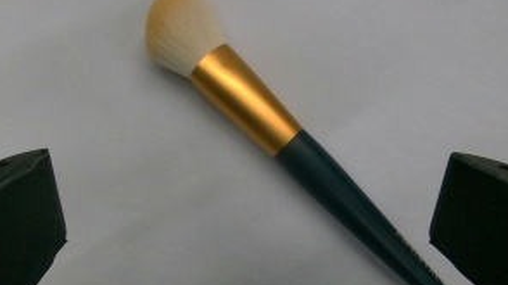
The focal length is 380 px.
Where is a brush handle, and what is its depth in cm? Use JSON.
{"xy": [308, 163], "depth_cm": 14.7}
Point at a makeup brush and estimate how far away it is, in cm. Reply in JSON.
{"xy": [189, 49], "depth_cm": 14.3}
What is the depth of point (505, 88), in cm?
16.3
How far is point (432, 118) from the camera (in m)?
0.16
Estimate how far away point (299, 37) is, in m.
0.16
